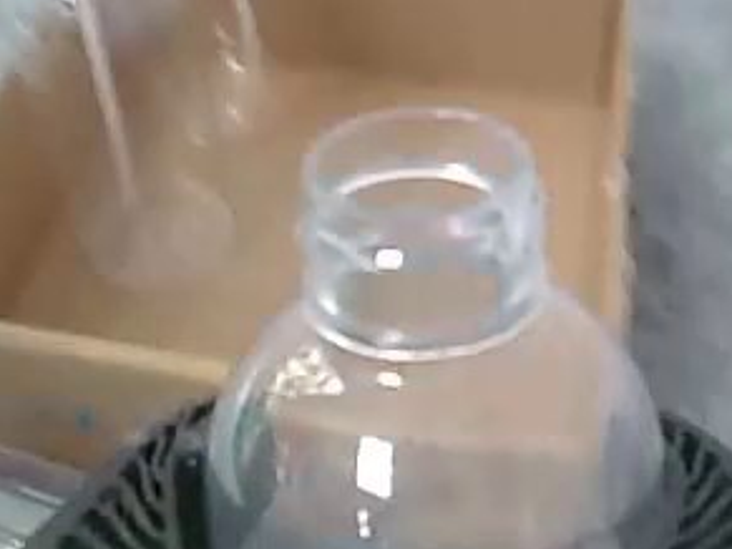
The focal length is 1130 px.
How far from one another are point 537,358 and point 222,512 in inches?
1.35

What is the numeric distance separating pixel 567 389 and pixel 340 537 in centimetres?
2.5

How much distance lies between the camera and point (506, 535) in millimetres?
105

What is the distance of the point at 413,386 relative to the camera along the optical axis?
0.349 feet

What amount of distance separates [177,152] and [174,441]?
0.210 m

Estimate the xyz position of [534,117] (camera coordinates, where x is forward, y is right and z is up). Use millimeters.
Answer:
(327, 49, 46)

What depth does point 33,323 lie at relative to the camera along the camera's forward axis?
0.961ft

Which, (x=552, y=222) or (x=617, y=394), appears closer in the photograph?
(x=617, y=394)

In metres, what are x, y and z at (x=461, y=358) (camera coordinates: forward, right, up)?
(0.106, 0.009, -0.008)

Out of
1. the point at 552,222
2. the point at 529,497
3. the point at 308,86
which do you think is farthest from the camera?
the point at 308,86

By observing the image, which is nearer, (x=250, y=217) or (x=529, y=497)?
(x=529, y=497)

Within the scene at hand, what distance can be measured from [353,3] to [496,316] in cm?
23.6

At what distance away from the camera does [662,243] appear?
296 millimetres

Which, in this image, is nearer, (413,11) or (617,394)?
(617,394)

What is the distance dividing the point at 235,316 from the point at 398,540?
0.616 ft

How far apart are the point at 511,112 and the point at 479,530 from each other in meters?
0.238

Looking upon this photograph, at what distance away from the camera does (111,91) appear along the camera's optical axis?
10.96 inches

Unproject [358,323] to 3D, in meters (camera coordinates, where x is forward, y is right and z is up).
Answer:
(0.108, -0.001, -0.005)

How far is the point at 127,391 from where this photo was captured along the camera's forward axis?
0.785ft

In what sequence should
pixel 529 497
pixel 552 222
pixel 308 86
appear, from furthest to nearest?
1. pixel 308 86
2. pixel 552 222
3. pixel 529 497

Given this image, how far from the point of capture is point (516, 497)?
0.104m

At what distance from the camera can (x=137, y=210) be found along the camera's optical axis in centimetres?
31.3

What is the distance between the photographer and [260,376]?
0.116 metres
